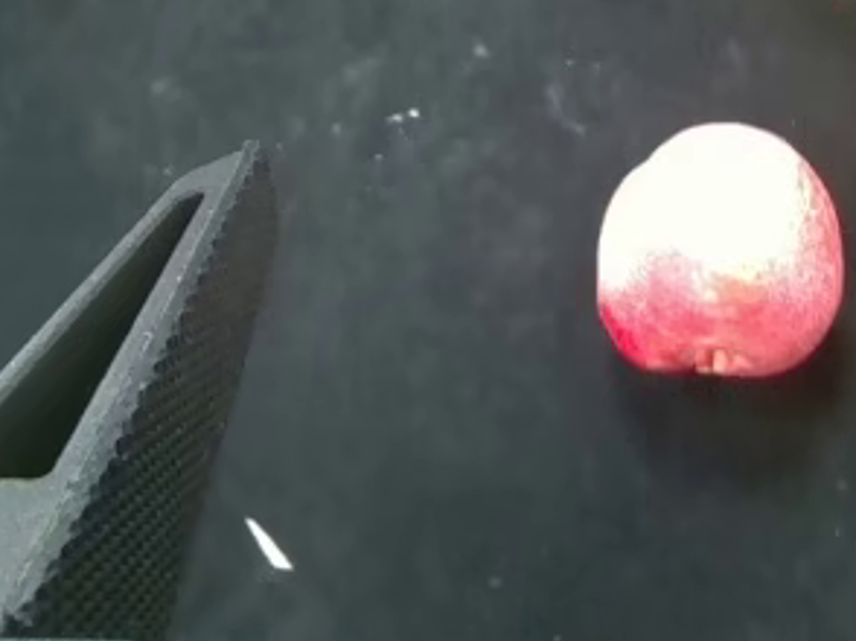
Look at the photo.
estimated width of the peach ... 65 millimetres
